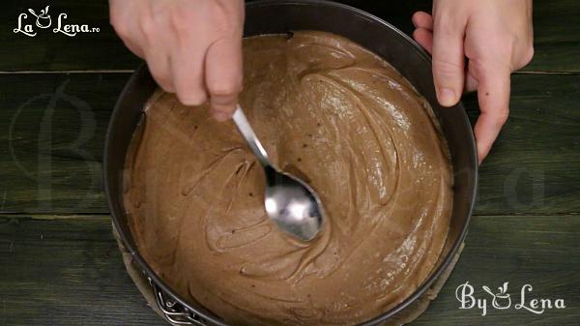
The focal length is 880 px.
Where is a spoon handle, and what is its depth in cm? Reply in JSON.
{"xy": [250, 136], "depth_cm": 61.7}
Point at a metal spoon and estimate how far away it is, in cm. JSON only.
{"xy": [284, 192], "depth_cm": 64.3}
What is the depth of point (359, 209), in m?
0.649
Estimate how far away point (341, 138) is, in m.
0.667
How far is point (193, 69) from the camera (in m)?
0.529
